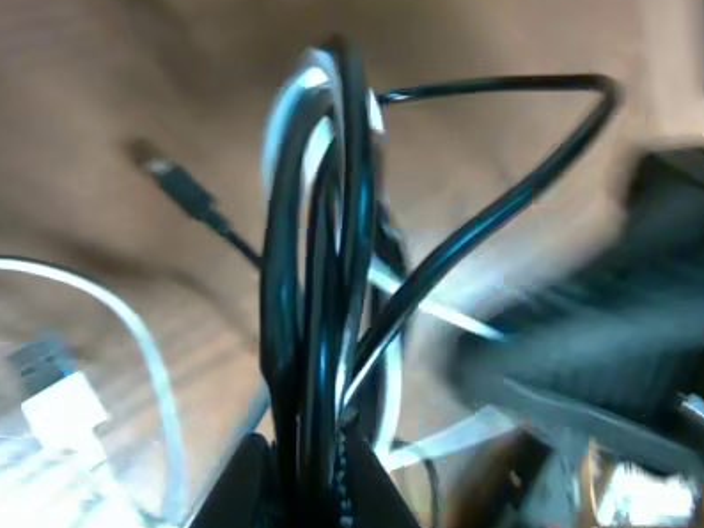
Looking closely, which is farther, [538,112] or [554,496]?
[538,112]

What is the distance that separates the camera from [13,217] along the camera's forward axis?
0.183 meters

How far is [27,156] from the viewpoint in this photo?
18.6 cm

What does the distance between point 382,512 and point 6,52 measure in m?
0.191

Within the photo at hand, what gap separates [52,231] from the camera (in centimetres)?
19.3

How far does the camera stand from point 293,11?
0.279 m

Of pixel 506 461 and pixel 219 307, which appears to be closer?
pixel 219 307

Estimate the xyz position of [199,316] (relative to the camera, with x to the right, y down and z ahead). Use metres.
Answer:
(-0.064, 0.022, 0.239)

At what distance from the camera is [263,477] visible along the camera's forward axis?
0.077m

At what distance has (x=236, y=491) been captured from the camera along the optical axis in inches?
2.83

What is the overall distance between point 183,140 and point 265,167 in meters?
0.044

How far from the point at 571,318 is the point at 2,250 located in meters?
0.172

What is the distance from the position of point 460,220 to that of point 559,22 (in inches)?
9.84

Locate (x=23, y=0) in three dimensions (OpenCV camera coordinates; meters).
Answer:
(-0.111, -0.089, 0.185)

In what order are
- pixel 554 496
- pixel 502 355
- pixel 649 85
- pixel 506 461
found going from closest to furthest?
pixel 502 355, pixel 554 496, pixel 506 461, pixel 649 85

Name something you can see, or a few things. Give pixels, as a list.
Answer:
- long thin black cord (332, 248)

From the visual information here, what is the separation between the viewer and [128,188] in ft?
0.704

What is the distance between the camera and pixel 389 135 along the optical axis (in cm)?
33.6
